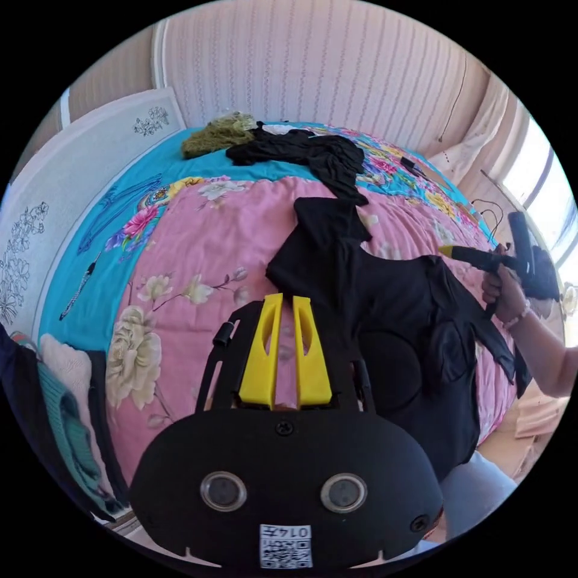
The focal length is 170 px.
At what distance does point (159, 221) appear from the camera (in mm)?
361

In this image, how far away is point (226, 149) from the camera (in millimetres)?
562

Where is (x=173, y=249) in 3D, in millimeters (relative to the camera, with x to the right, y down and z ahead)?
(-261, -102, 312)

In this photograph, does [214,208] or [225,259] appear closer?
[225,259]

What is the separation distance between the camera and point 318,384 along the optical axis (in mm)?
65

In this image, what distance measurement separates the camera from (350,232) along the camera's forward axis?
0.357 metres

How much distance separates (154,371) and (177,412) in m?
0.076

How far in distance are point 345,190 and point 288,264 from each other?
0.333m

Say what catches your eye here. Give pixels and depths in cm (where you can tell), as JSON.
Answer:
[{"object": "olive garment", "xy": [220, 132]}, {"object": "black long sleeve shirt", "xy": [392, 325], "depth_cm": 27.6}]

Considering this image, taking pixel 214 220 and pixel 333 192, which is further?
pixel 333 192

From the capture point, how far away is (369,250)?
0.360 metres

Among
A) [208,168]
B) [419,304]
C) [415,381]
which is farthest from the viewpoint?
[208,168]

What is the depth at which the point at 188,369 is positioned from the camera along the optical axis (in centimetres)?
21.9

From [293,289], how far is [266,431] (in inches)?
9.23

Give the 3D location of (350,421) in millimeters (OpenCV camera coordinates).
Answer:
(20, 43, 47)

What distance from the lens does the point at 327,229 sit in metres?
0.344

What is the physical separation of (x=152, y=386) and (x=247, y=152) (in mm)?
747

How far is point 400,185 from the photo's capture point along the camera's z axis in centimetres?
57.2
